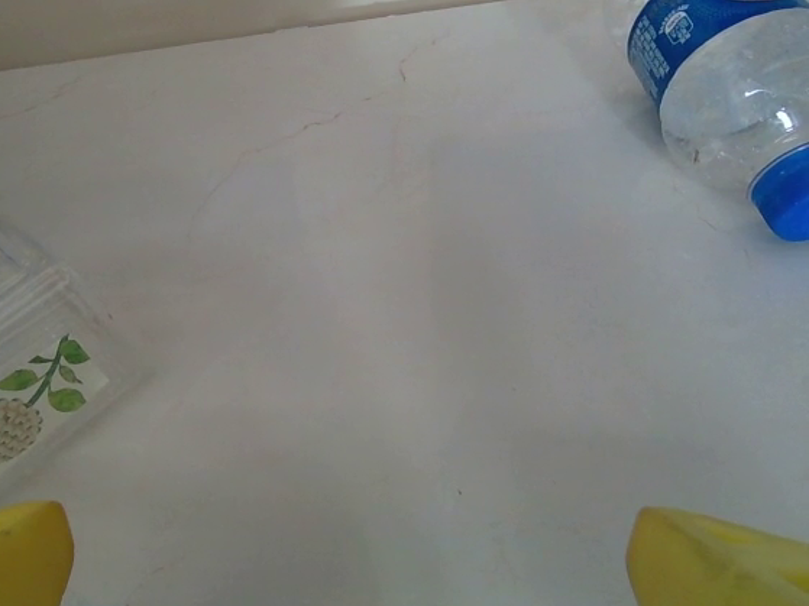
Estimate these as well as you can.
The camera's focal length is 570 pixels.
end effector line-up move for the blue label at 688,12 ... right 12.9 cm, up 8.4 cm
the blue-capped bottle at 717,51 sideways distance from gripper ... right 13.3 cm
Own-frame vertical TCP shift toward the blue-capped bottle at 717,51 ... up
